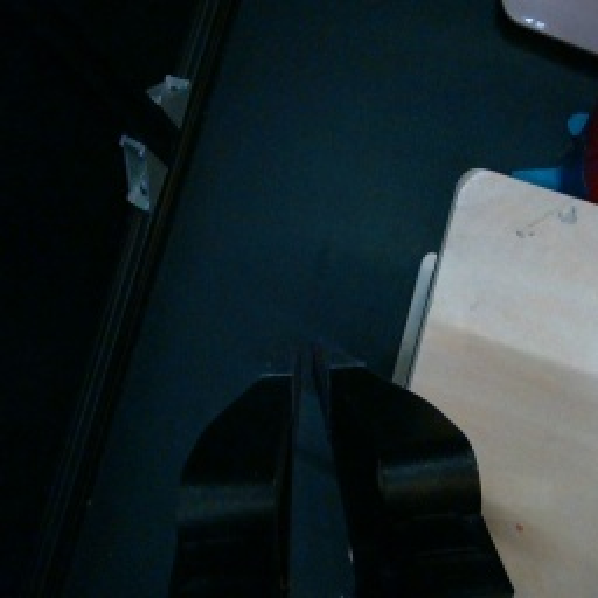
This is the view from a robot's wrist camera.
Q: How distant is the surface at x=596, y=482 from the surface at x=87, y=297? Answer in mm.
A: 263
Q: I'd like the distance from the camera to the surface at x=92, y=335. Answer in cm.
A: 23.7
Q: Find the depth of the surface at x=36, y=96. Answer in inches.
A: 7.0
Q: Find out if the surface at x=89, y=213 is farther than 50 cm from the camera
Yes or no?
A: No.
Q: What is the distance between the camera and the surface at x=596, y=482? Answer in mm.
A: 125
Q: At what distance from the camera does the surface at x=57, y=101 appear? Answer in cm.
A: 18.5
